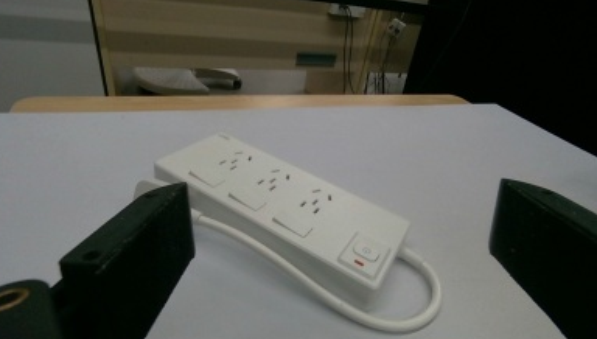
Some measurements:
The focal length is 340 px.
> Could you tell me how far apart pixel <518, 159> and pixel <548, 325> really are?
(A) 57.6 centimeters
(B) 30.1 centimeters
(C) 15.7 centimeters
B
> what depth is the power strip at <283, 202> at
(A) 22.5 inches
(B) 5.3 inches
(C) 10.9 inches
C
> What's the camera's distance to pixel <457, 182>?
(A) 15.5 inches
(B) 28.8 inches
A
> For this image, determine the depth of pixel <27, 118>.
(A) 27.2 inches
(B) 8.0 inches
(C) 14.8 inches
C
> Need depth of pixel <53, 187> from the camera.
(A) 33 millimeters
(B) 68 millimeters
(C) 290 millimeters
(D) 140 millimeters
C
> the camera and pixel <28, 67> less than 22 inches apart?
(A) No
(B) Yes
A
